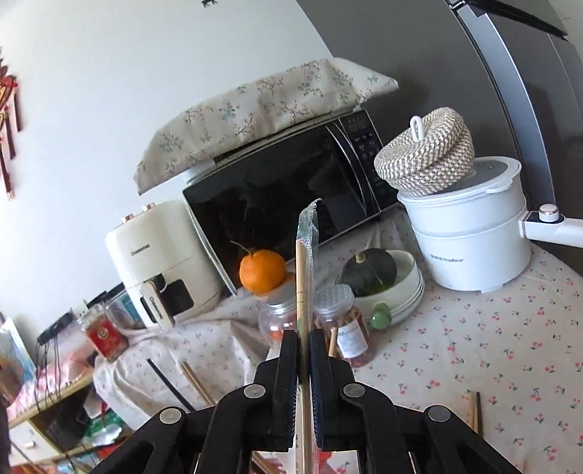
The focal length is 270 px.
Input: Which of the pot seen at (467, 235) and the air fryer seen at (161, 258) is the camera farther from?
Output: the air fryer
Input: Say whether the spot at pixel (119, 358) sits closer to the lens than the spot at pixel (215, 146) does.
Output: nope
Input: What is the distance between the pot seen at (467, 235) and the spot at pixel (119, 358), measured point to point?
Output: ~81.4 centimetres
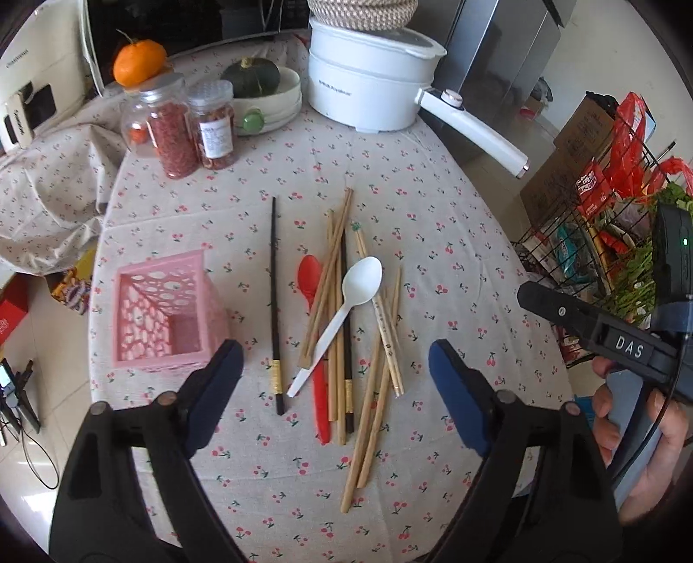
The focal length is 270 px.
Input: Which of the long handle seen at (476, 133) and the red spoon seen at (309, 275) is the camera farther from?
Output: the long handle
Input: Say whether the white spoon seen at (362, 280) sits closer to the lens than the spot at pixel (269, 435) does.
Output: nope
Input: What is the distance between the long handle seen at (476, 133) and the pink perforated basket seen at (163, 312), measured point to point?
Output: ~45.9 centimetres
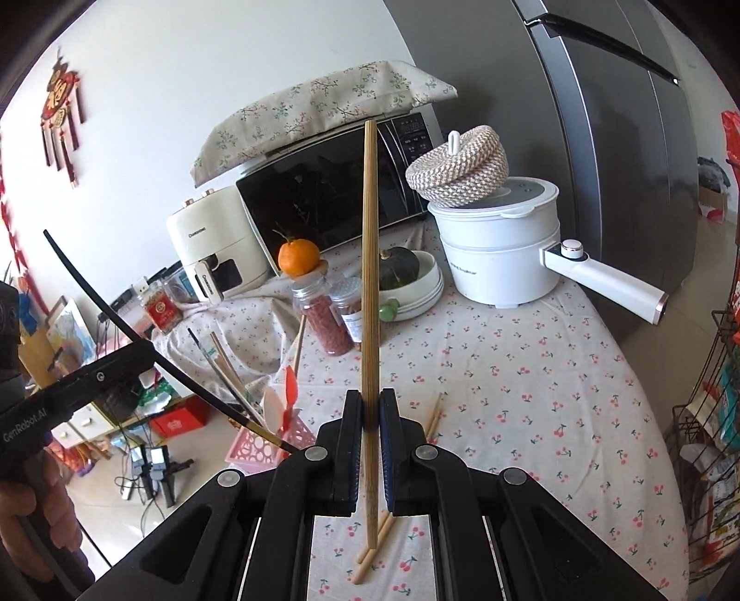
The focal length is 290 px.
Input: Which of the bamboo chopstick seen at (370, 278) and the spot at pixel (228, 136) is the camera farther from?
Output: the spot at pixel (228, 136)
Input: Say whether the spot at pixel (423, 480) sits closer to the lens than the pink holder seen at (258, 444) does.
Output: yep
Input: What is the distance between the spot at pixel (228, 136) and the bamboo chopstick seen at (370, 278), measured point to point?
Output: ~56.3 centimetres
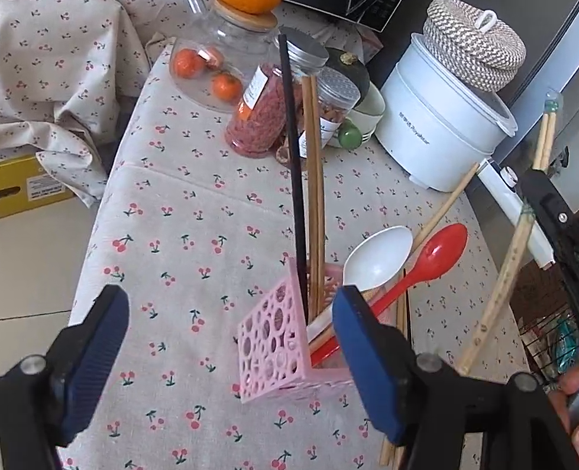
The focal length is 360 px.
Input: Which of the spot at pixel (402, 61) and the red spoon seen at (433, 253) is the camera farther from?
Output: the spot at pixel (402, 61)
Input: Say whether the cherry-print cloth seen at (185, 447) sits closer to the lens than the spot at pixel (198, 249) does.
Output: yep
Input: What is the distance between the white spoon seen at (374, 255) and the cherry-print cloth seen at (185, 447), measured point to point?
Output: ~18.1 centimetres
